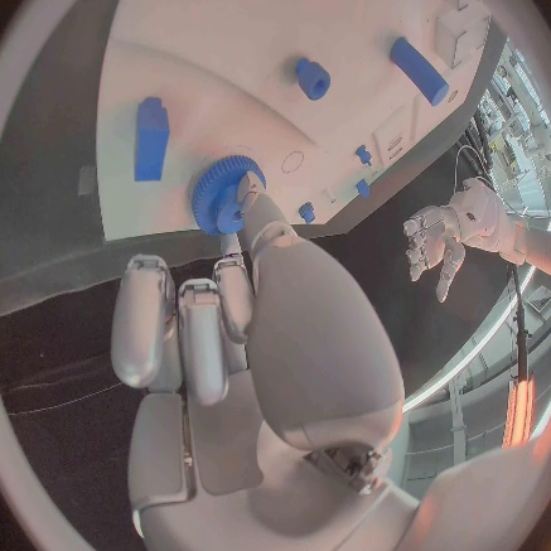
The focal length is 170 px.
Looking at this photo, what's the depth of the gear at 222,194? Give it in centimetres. 10.6
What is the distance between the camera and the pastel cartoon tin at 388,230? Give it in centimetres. not in view
